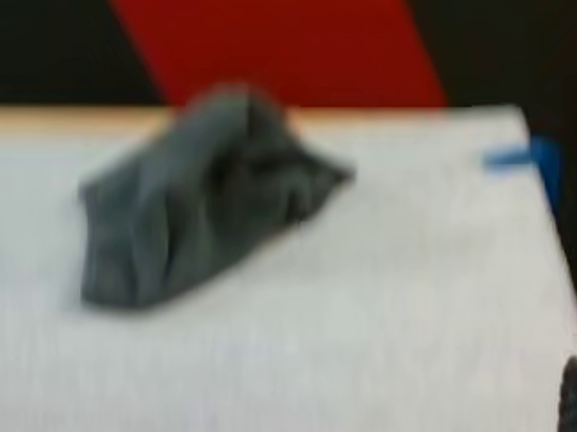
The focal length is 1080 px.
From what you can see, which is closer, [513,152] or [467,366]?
[467,366]

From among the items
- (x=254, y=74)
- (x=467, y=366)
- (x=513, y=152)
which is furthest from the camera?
(x=254, y=74)

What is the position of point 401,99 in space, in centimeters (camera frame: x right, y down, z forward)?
(10.3, -10.7, 101.0)

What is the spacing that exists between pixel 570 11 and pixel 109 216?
1.518 ft

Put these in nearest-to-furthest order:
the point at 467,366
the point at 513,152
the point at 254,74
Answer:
the point at 467,366
the point at 513,152
the point at 254,74

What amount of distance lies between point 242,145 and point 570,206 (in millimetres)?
480

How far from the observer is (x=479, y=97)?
100.1 cm

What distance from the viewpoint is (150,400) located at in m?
0.59

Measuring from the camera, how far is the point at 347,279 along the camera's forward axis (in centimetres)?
67.4

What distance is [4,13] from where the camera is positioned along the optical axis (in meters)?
0.99

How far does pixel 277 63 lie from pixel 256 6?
5.9 centimetres

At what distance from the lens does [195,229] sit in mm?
668

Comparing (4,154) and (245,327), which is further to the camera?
(4,154)

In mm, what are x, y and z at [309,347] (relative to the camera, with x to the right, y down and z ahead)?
(12, 75, 623)

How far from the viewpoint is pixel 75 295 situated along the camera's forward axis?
663mm

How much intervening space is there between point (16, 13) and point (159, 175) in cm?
39.1

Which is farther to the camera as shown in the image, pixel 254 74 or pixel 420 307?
pixel 254 74

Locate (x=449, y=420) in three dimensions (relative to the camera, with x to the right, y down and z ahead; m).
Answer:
(0.083, 0.106, 0.576)

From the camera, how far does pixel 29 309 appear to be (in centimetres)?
65.2

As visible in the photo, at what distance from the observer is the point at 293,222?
71.8 cm

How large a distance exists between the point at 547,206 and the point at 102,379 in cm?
32.3

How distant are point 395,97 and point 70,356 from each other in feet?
1.60

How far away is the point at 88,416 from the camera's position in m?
0.58
